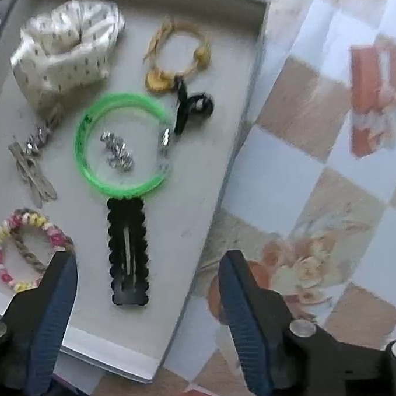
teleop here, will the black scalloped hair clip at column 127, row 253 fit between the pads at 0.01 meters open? nope
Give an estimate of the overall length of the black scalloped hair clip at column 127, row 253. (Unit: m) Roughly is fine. 0.08 meters or so.
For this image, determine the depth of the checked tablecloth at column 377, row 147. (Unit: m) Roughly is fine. The depth is 0.24 meters.
